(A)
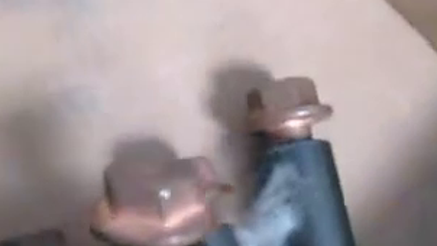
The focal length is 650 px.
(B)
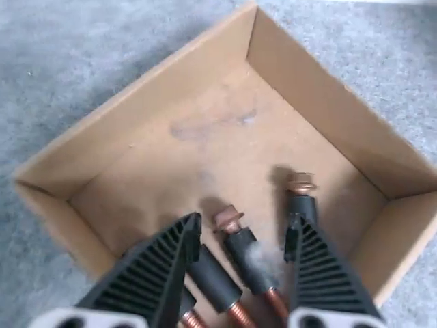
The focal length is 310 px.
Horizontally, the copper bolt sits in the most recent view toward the right.
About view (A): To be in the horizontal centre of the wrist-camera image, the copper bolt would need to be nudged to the left.
